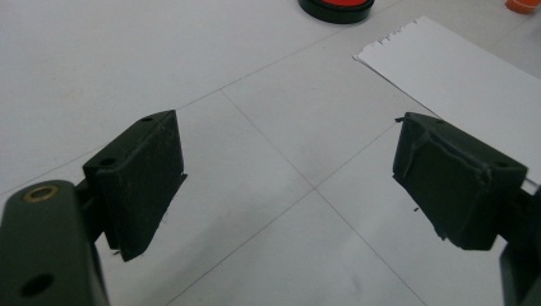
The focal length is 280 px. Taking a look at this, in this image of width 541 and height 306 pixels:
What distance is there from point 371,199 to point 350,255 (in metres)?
0.035

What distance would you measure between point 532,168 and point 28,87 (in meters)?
0.321

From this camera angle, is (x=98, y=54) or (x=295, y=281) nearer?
(x=295, y=281)

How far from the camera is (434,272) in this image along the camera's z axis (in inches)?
5.26

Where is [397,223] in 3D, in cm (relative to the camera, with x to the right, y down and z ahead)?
(6.7, 3.7, 14.6)

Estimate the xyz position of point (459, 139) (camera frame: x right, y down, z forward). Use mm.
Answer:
(52, -4, 75)

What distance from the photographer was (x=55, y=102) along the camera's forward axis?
0.168 metres

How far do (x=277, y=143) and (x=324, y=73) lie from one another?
75 mm

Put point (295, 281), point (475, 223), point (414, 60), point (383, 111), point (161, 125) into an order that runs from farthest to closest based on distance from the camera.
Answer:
point (414, 60) > point (383, 111) > point (295, 281) > point (161, 125) > point (475, 223)

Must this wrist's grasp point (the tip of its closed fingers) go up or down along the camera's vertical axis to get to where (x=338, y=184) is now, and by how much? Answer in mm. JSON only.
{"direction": "down", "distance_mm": 22}

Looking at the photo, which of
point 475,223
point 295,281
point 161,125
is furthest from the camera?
point 295,281

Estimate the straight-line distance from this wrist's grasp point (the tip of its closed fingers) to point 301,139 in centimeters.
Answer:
6.5

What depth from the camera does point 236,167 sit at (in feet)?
0.510

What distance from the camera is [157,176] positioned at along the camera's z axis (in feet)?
0.281

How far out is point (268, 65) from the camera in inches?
8.06

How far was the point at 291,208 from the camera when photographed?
0.476ft

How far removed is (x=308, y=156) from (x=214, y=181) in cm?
5.6

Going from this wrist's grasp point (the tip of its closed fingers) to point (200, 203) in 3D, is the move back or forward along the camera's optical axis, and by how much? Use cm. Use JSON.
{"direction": "forward", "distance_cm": 3.4}

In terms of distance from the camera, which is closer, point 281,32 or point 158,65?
point 158,65

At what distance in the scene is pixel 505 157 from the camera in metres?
0.067

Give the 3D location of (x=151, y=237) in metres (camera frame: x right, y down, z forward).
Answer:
(-0.035, 0.025, 0.081)

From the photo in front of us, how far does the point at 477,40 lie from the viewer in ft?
0.817

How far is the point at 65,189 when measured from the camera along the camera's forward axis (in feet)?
0.220

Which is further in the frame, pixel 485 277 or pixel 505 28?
pixel 505 28

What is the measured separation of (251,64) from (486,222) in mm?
173

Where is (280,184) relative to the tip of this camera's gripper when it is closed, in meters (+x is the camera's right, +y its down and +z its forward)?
(0.000, 0.022, 0.045)

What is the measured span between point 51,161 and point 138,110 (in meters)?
0.053
